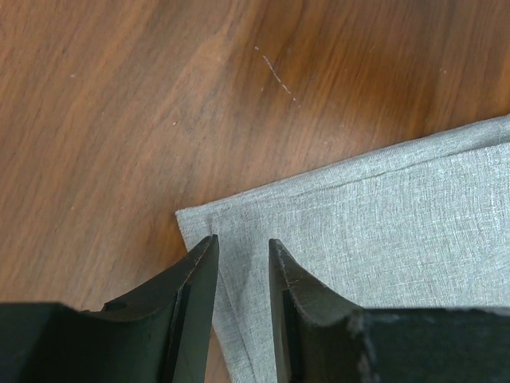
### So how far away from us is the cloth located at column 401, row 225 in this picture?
Roughly 196 millimeters.

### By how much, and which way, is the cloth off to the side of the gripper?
98 millimeters right to line up with the cloth.

